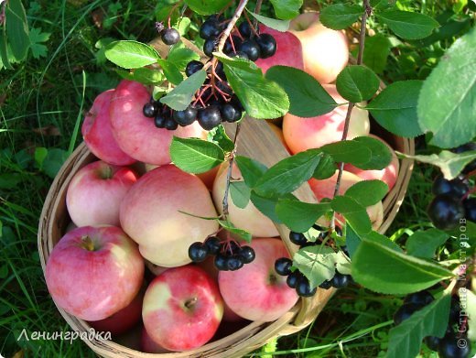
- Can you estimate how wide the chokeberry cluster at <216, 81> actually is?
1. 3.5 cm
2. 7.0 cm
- 2. 7.0 cm
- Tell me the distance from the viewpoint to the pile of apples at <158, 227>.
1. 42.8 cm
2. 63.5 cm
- 2. 63.5 cm
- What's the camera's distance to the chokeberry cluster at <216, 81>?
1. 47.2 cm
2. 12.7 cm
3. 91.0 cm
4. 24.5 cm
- 1. 47.2 cm
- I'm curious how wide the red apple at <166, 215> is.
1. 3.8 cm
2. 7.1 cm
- 2. 7.1 cm
